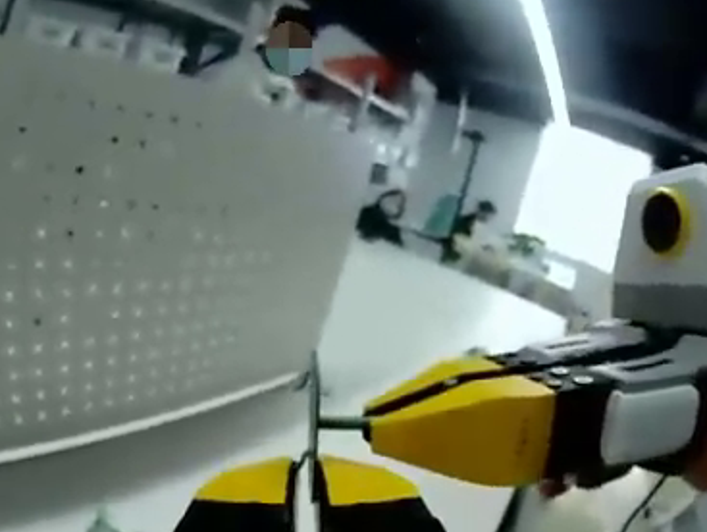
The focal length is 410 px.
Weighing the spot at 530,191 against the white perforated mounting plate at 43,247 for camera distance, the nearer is the white perforated mounting plate at 43,247.
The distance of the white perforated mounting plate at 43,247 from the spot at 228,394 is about 324mm.
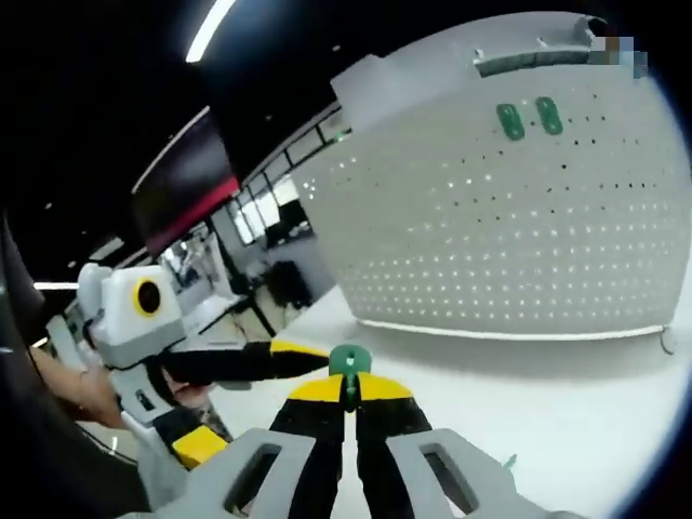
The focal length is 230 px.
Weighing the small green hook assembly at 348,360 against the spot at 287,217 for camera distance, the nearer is the small green hook assembly at 348,360.
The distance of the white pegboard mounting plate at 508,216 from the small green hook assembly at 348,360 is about 249mm.
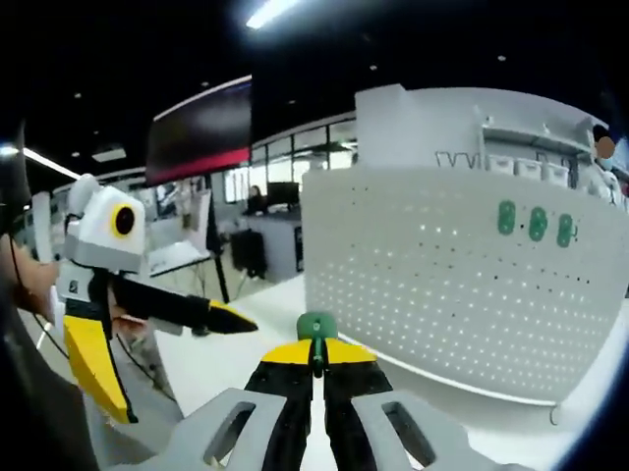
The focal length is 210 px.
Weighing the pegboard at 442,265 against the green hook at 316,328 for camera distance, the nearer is the green hook.
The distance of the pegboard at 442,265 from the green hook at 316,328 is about 240mm.
